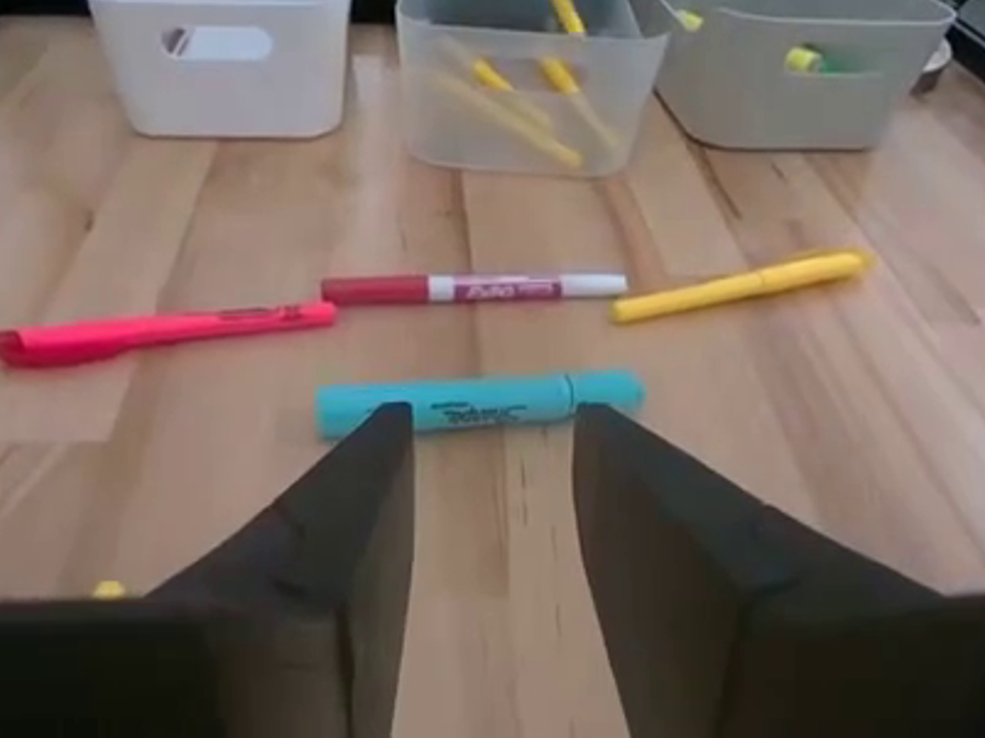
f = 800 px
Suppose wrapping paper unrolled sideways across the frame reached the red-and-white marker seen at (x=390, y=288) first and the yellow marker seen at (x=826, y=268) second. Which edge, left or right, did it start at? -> left
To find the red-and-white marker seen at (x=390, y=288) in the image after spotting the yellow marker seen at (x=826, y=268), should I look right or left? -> left
